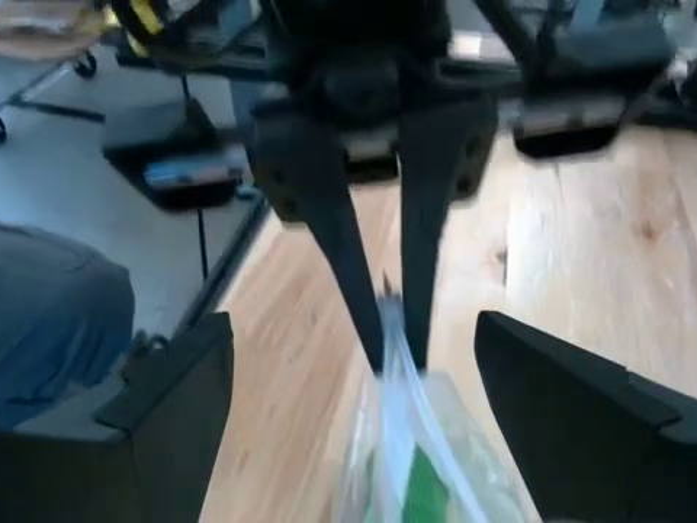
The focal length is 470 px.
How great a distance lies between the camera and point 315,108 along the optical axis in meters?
0.148

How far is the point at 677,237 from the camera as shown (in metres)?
0.365

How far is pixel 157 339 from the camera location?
0.279 meters

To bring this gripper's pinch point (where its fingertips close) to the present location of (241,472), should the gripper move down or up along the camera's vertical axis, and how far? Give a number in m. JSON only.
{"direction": "down", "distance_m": 0.092}

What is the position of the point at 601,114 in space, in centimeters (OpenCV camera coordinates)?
(8.9, -5.2, 17.2)

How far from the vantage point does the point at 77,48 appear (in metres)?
1.402

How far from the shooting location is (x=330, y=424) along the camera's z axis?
261 millimetres

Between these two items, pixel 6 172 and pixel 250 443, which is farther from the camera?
pixel 6 172

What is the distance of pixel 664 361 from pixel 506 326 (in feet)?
0.826

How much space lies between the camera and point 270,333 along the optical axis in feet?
0.990

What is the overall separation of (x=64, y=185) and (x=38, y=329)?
1.336 metres

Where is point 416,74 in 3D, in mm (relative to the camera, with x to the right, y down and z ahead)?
(20, -56, 145)

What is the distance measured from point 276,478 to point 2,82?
100.86 inches

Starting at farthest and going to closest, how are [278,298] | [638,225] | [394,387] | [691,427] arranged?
1. [638,225]
2. [278,298]
3. [394,387]
4. [691,427]

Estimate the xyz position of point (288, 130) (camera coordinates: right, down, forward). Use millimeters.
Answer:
(-19, -41, 146)

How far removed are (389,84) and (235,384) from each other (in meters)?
0.198

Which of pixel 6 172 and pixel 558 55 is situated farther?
pixel 6 172

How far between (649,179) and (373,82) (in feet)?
1.191

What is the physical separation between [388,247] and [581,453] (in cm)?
28.4

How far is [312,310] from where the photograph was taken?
0.316m

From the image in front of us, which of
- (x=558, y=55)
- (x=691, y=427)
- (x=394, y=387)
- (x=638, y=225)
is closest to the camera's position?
(x=691, y=427)

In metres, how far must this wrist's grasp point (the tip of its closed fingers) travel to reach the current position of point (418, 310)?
0.034

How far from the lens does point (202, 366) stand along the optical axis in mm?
82

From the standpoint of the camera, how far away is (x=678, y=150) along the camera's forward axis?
17.37 inches

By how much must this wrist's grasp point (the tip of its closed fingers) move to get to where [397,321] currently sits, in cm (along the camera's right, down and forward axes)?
(1.2, 0.0, 3.2)

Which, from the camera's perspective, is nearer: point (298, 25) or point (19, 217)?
point (298, 25)

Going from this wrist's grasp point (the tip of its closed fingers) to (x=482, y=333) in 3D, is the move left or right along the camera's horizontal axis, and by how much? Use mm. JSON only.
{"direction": "right", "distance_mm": 27}
